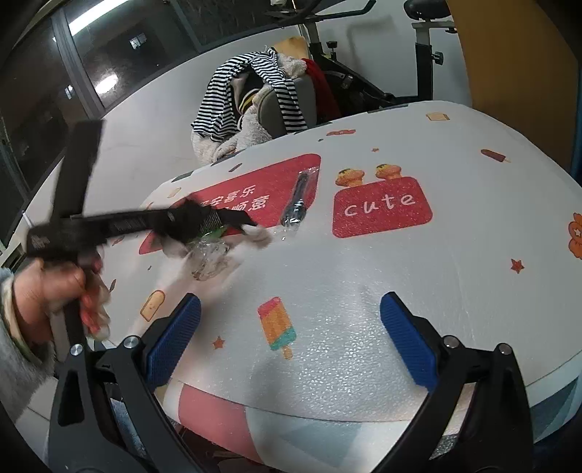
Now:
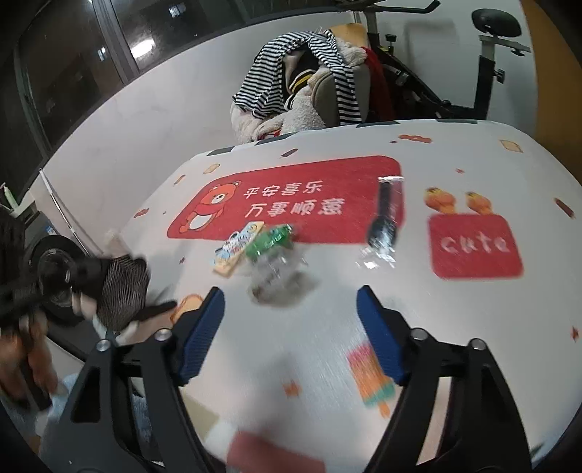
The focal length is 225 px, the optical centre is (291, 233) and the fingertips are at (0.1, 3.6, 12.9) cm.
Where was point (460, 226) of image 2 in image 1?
[365, 194]
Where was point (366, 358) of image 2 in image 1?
[273, 311]
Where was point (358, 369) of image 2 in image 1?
[266, 320]
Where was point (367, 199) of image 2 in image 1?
[288, 191]
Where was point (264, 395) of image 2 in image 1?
[199, 351]
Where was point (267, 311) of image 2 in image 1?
[203, 289]
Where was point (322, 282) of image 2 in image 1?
[244, 260]
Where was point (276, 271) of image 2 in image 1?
[207, 258]
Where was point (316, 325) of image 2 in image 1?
[237, 292]
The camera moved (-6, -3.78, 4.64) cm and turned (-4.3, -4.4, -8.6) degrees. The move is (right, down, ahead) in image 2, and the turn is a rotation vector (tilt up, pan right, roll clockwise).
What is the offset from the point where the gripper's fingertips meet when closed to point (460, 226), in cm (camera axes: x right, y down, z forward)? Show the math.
Same point in image 1: (365, 194)
Lens distortion: too large to triangulate
Estimated depth ≈ 16.9 cm
Right of the camera ≈ 16.1 cm
Down from the camera ≈ -0.7 cm
From the fingertips = (right, down, depth) - fingertips = (16.1, -0.7, 16.9) - (0.1, 3.6, 12.9) = (16.0, -4.3, 4.0) cm
Would closing now pinch that exact spot? no
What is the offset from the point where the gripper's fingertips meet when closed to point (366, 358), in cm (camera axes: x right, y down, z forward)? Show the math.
Same point in image 1: (273, 311)
Lens distortion: too large to triangulate
Estimated depth ≈ 12.7 cm
Right of the camera ≈ 5.0 cm
Down from the camera ≈ 8.4 cm
From the fingertips = (right, down, depth) - fingertips = (5.0, 8.4, 12.7) - (0.1, 3.6, 12.9) = (4.9, 4.8, -0.2) cm
Would closing now pinch that exact spot? no
